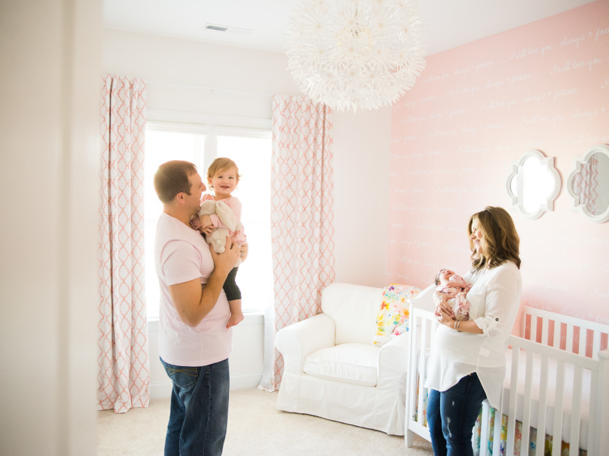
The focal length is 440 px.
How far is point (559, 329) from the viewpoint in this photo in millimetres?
2671

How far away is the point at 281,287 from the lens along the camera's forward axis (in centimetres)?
364

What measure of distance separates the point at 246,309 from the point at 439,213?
5.87ft

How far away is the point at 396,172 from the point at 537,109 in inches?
55.7

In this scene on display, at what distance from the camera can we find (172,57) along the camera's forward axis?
334cm

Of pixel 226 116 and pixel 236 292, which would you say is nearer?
pixel 236 292

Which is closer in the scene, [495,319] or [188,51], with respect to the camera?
[495,319]

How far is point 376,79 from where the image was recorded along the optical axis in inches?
78.3

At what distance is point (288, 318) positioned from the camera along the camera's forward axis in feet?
12.0

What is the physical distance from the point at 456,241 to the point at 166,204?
2.57m

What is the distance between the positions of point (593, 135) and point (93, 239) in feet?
9.58

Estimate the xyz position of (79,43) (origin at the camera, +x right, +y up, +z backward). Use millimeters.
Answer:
(-193, 159, -377)

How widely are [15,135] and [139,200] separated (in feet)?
9.93

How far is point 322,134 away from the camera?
12.3ft

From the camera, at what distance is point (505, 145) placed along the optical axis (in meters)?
3.11

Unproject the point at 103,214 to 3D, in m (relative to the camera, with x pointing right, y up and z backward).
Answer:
(-1.41, 0.10, -3.08)

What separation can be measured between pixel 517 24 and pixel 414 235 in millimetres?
1774

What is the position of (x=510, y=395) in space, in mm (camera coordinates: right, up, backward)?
(976, -793, -2093)

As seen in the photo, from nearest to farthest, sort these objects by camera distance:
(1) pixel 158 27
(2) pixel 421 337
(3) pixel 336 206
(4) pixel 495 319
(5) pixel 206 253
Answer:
1. (5) pixel 206 253
2. (4) pixel 495 319
3. (2) pixel 421 337
4. (1) pixel 158 27
5. (3) pixel 336 206

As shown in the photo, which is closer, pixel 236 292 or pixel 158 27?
pixel 236 292

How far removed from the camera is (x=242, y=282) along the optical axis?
3705mm

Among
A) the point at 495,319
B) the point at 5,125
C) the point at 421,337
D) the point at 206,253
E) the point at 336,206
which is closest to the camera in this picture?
the point at 5,125

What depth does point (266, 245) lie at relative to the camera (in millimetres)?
3747
